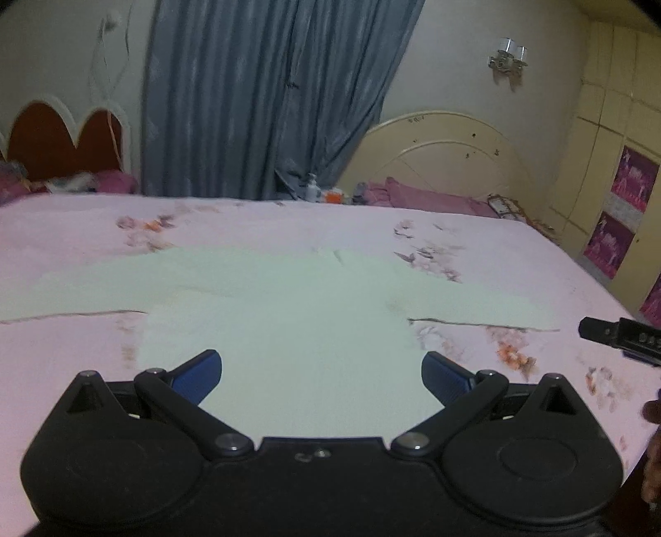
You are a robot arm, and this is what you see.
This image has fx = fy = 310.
What's the range from the camera to the pale green knitted sweater located at (x=288, y=326), in metres? Number only.
Answer: 0.39
Tell me how far it is between the surface at (x=453, y=356) and the pale green knitted sweater located at (x=288, y=326). Use metres. Number only.
Answer: 0.23
What's the range from the camera to the surface at (x=453, y=356), in metres? Number only.
Answer: 0.39
Given 3 m, is the surface at (x=293, y=148) nearer the camera than that? Reply YES or NO.
Answer: YES
is the surface at (x=543, y=232) more distant from the lens than the surface at (x=193, y=229)
Reply YES or NO.
Answer: YES
quick q: the surface at (x=146, y=143) under 2 m from the cam? Reply YES or NO.
Answer: YES
From the camera, how far is the surface at (x=520, y=211), in metres? Number only.
Answer: 2.00
